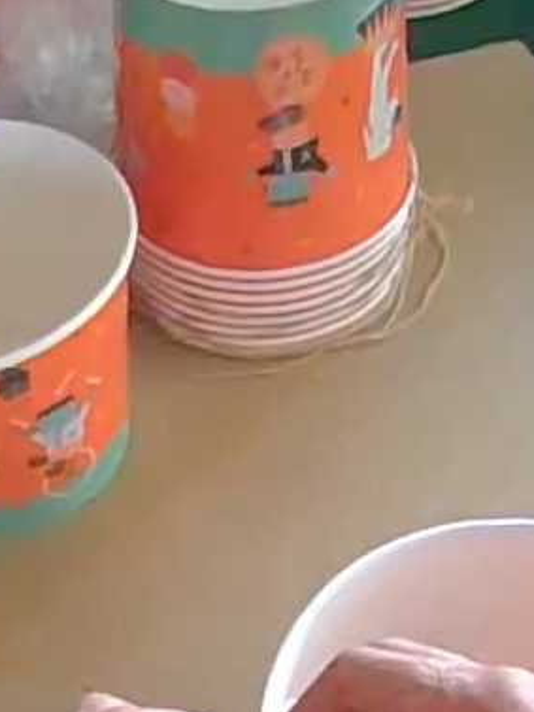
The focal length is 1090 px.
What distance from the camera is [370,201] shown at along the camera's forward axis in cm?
55.7

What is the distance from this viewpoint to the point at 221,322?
58.8cm

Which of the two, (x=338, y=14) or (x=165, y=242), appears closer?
(x=338, y=14)

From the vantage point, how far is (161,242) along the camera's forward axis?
1.854 feet

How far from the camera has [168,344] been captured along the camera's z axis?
600 millimetres

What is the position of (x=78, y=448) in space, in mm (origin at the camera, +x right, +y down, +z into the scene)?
(-87, 42, 495)

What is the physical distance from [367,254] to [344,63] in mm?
110

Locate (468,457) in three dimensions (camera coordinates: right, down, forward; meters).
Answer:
(0.102, 0.053, 0.562)

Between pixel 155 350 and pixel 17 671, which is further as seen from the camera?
pixel 155 350

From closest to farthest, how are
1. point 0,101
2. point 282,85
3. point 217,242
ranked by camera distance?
point 282,85
point 217,242
point 0,101

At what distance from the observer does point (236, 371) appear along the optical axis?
0.589 meters

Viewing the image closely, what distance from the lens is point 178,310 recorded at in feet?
1.931

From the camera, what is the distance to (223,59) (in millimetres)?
511

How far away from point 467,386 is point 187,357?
5.89 inches

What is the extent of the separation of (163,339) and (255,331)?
0.172 ft

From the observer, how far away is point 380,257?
0.589 m

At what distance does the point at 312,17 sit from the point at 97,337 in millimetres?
170

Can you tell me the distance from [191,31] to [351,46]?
7.2 centimetres

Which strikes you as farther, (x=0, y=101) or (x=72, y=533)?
(x=0, y=101)

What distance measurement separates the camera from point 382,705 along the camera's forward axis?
10.85 inches

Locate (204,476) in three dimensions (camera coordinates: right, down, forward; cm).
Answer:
(-3.2, 6.1, 54.8)

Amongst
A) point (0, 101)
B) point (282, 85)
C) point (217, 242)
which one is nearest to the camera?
point (282, 85)

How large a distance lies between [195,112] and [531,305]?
0.751 feet
